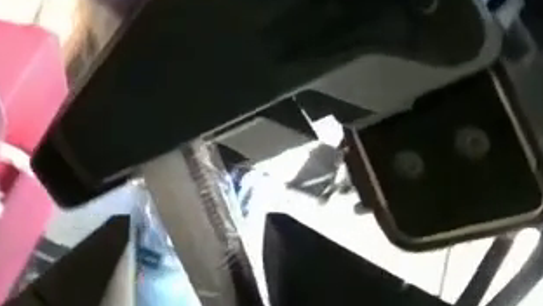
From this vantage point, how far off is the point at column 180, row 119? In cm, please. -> About 8.7 cm
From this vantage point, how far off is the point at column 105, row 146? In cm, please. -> About 8.1 cm
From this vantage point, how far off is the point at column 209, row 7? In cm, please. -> About 9.2 cm
